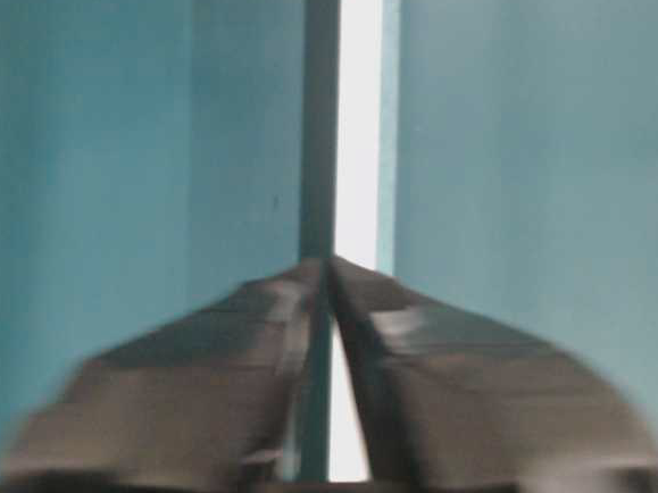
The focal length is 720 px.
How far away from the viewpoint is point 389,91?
1.082ft

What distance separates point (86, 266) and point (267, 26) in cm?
13.7

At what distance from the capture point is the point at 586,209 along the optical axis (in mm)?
333

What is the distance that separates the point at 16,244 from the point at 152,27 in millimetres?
117

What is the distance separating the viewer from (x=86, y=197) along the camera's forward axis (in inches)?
12.92

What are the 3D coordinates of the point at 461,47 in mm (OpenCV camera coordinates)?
(61, -91, 330)

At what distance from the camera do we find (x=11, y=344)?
32.9 centimetres

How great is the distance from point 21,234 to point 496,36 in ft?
0.772

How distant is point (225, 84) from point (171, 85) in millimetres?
25

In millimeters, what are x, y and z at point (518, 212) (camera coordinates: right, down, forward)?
(87, -15, 332)

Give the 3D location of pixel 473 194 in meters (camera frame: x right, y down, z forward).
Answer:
(0.066, -0.024, 0.331)

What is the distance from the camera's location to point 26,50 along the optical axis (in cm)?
32.7

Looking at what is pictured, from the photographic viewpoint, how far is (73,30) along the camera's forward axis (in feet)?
1.074

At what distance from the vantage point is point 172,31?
32.7 cm

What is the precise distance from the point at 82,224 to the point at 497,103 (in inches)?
7.77

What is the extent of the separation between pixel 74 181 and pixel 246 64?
9.5cm

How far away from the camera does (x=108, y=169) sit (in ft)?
1.076

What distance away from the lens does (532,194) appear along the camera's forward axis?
0.332 m
